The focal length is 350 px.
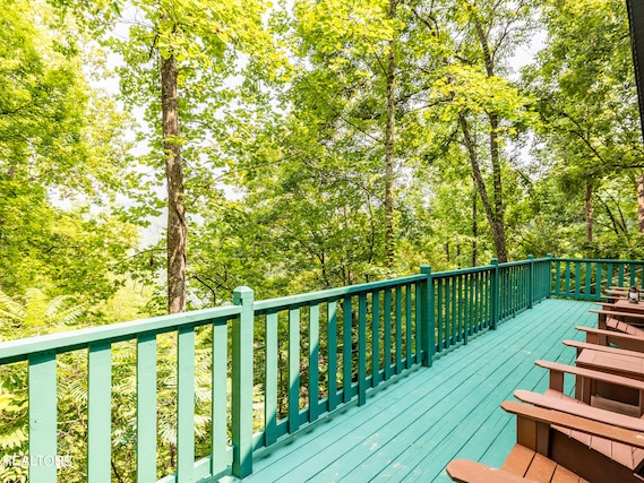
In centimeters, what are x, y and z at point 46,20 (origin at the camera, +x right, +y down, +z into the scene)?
(-672, -540, 873)

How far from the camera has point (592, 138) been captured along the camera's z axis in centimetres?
1096

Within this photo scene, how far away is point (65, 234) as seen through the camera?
8488 millimetres

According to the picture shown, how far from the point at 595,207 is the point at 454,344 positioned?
1479cm

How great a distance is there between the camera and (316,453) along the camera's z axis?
2.22 meters

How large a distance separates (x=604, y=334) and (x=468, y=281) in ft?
5.98

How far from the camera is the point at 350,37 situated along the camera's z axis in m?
7.39

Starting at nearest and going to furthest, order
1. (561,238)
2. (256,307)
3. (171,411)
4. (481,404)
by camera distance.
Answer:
(256,307)
(481,404)
(171,411)
(561,238)

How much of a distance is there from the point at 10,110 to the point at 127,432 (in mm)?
6902

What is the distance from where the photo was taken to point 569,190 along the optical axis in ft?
35.0

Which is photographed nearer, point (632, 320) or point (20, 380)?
point (20, 380)

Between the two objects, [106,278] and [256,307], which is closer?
[256,307]

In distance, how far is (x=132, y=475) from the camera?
244 inches

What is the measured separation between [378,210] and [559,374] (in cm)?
771

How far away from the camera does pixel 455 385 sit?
3301mm

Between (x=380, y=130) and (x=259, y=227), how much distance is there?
4852mm

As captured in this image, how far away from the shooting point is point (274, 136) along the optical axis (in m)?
8.13

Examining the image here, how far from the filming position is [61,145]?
7.94 meters

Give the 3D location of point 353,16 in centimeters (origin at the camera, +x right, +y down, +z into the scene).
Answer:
(63, -442, 681)

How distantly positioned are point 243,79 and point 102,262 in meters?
5.74

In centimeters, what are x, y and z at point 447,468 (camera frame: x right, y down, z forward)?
(43, 77, 117)

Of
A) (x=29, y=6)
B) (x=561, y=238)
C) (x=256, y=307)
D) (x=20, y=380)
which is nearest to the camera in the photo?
(x=256, y=307)
